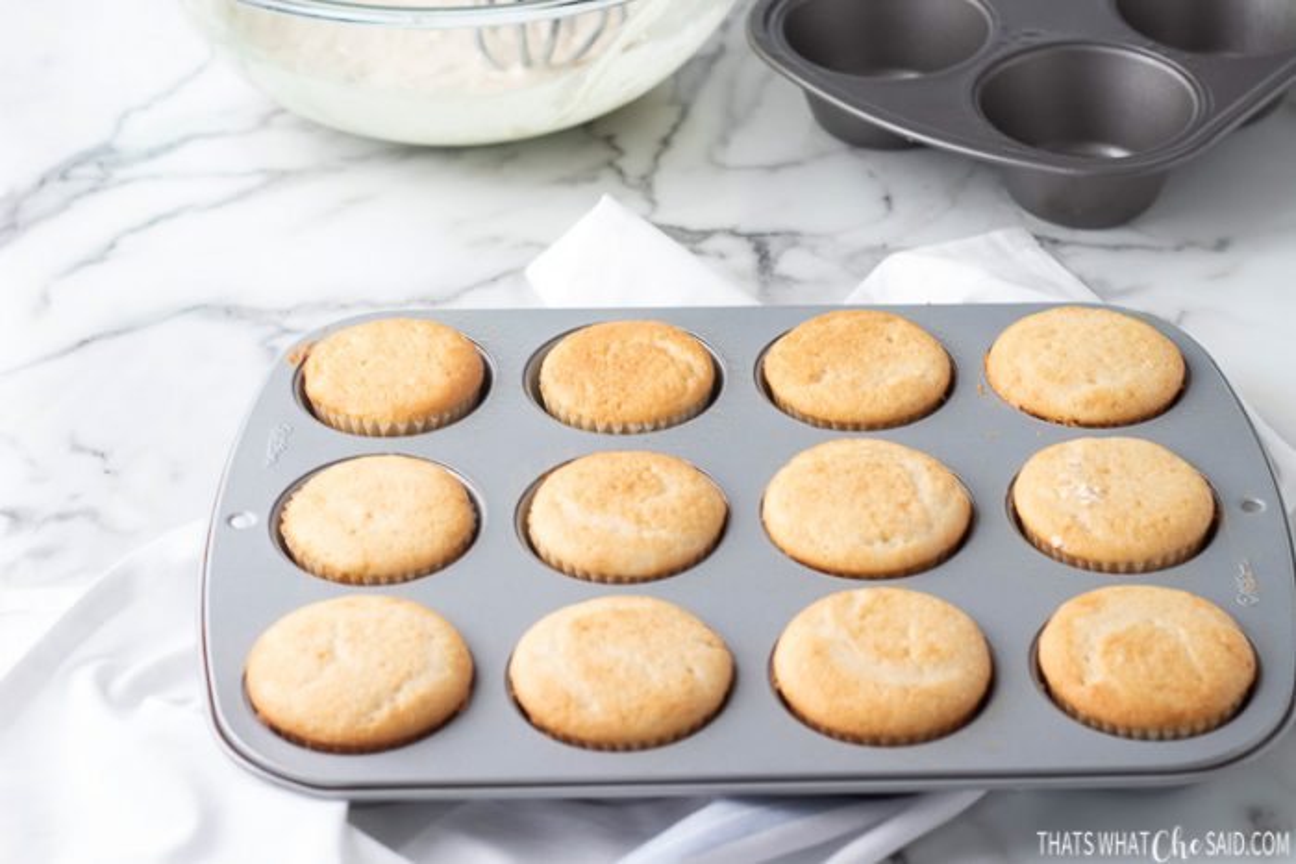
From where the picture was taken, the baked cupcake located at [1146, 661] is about 0.918m away.
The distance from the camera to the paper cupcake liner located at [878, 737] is 0.906m.
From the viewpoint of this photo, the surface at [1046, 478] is 0.993m away.
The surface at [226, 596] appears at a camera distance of 0.957m.
